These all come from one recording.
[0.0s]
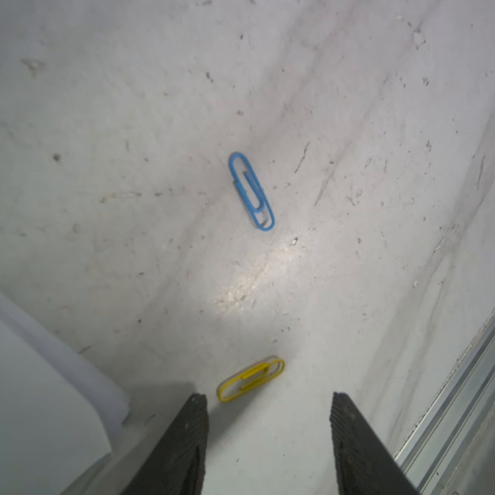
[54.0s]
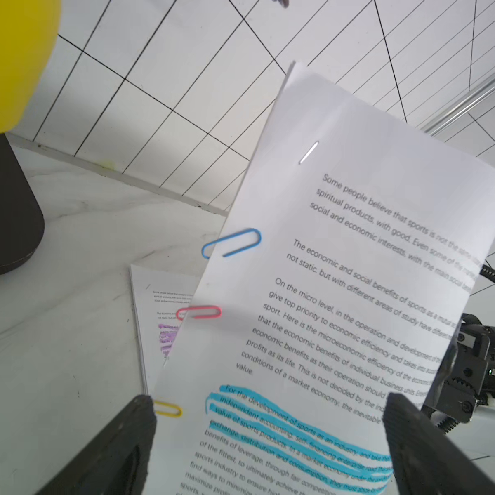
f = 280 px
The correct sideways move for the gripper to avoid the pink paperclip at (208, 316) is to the right.
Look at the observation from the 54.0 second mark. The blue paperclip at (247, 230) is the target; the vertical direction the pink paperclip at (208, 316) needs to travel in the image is up.
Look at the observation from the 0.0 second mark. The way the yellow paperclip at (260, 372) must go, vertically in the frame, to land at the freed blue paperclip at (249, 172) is up.
